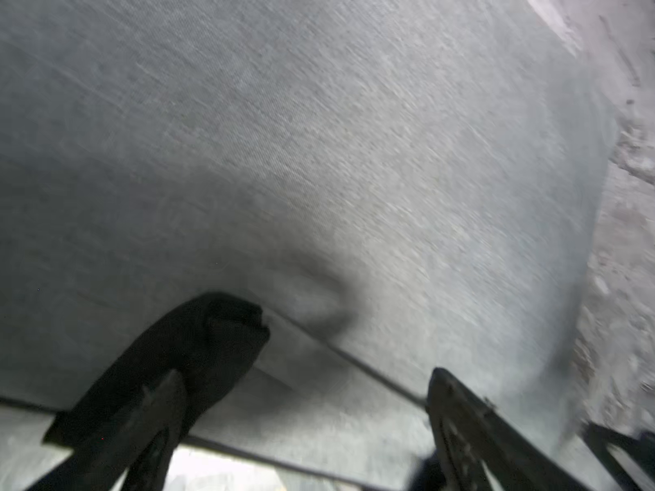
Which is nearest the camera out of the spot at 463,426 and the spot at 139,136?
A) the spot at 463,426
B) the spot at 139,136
A)

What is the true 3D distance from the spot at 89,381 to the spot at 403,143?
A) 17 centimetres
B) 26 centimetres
A)

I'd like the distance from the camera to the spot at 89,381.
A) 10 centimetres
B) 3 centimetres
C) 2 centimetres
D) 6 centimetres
A)

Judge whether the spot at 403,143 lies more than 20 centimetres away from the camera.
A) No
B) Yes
A)

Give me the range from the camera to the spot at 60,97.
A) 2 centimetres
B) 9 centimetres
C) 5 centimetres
B)

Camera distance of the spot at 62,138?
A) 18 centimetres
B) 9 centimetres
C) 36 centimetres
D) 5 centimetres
B)

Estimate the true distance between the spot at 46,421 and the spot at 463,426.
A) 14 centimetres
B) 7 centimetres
A)

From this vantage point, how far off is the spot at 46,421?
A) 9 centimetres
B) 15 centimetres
A)

